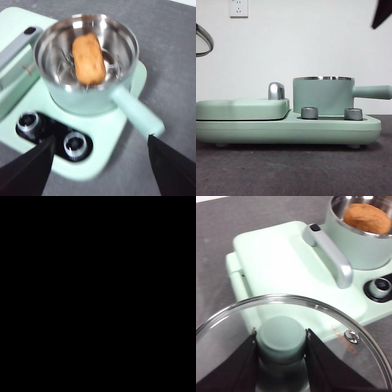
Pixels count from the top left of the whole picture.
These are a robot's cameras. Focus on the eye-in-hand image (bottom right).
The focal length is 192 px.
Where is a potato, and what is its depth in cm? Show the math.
Position in the image: (367, 218)
Edges: (345, 210), (391, 226)
Span in the image = sqrt((391 - 345)^2 + (226 - 210)^2) = 49 px
Real span: about 8.9 cm
Depth = focal length * real span / span in the image = 192 * 8.9 / 49 = 34.9 cm
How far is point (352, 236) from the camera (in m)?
0.340
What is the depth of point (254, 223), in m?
0.562
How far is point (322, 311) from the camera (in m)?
0.173
